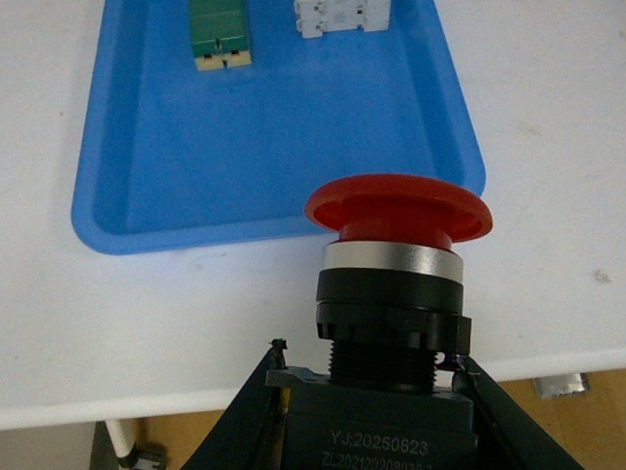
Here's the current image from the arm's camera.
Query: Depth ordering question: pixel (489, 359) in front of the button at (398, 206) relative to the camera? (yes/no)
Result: No
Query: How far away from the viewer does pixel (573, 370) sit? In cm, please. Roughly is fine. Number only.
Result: 26
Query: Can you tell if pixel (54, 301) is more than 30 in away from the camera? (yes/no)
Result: No
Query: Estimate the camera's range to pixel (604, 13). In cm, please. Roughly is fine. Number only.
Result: 39
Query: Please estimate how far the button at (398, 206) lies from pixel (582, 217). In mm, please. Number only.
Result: 271
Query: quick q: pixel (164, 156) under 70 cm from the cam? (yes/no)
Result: Yes
